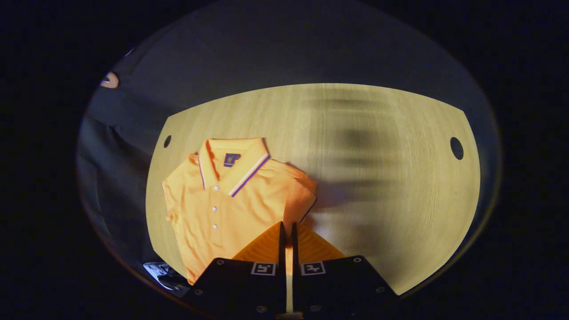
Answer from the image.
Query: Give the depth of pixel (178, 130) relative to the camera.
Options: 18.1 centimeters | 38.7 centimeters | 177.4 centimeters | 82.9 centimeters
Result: 38.7 centimeters
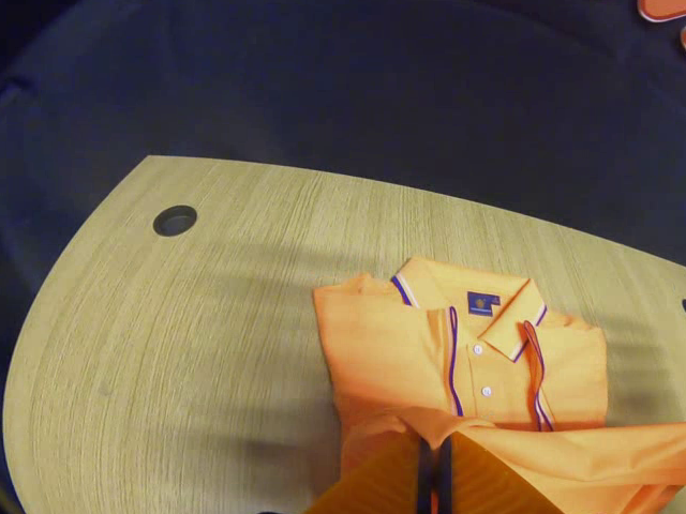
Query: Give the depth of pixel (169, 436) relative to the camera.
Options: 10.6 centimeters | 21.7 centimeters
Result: 21.7 centimeters
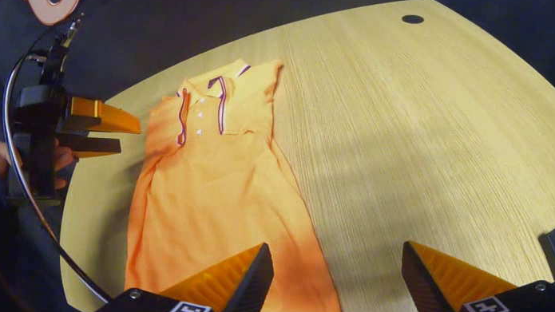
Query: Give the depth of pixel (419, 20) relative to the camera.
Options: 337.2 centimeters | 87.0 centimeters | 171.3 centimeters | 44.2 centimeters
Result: 44.2 centimeters
